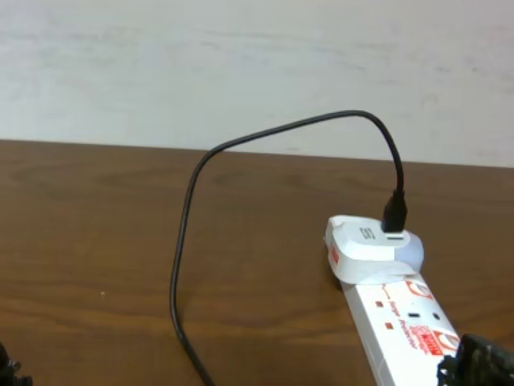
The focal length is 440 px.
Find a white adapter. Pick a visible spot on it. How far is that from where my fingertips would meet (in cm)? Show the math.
Where the fingertips would meet: at (222, 381), depth ≈ 9.5 cm
White adapter: at (408, 335), depth ≈ 29.4 cm
Forward = object depth - fingertip depth = 29.4 - 9.5 = 19.9 cm
Right of the fingertips ≈ 12.5 cm
Down from the fingertips ≈ 4.3 cm
Distance = √(forward² + right² + down²) = √(19.9² + 12.5² + 4.3²) = 23.9 cm
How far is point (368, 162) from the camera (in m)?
0.60
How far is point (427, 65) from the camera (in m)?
0.55
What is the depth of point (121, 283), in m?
0.36
